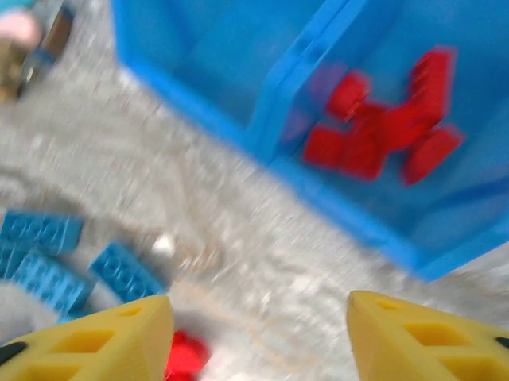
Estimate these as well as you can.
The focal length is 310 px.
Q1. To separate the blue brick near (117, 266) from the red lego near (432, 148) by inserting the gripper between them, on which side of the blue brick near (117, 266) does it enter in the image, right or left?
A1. Right

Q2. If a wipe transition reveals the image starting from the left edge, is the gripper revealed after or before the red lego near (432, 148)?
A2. Before

